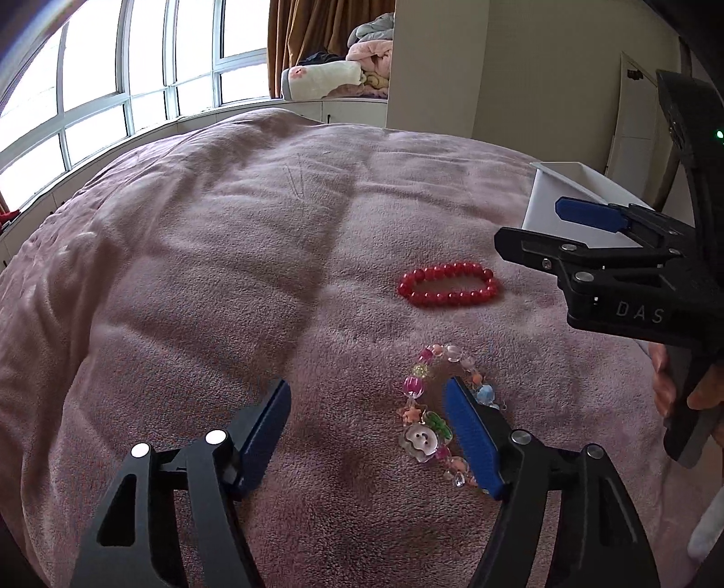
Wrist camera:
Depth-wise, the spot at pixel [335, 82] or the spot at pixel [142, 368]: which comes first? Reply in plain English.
The spot at pixel [142, 368], it seems.
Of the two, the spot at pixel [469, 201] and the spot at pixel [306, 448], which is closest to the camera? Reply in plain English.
Looks like the spot at pixel [306, 448].
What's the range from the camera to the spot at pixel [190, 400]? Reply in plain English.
Roughly 4.4 inches from the viewpoint.
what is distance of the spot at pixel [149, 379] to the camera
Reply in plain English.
Depth: 4.4 inches.
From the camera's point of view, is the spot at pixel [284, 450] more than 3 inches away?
Yes.
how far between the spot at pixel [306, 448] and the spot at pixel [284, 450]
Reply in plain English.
Close to 0.4 inches.
